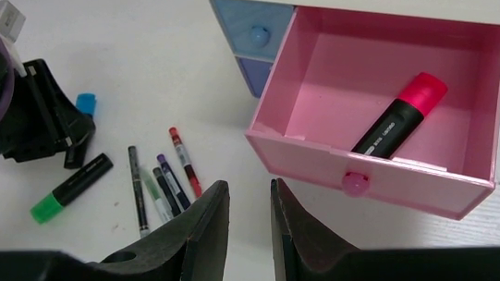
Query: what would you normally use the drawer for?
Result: storing small items
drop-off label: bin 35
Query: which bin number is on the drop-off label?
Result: bin 35
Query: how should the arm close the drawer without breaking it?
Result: Push gently and squarely on the front panel until it stops.
Query: Is my hand nearer to the open pink drawer at (371, 176) or to the pink highlighter at (398, 116)?
Result: open pink drawer
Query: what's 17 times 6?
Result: 102
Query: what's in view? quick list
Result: drawers, pens, highlighters, gripper fingers
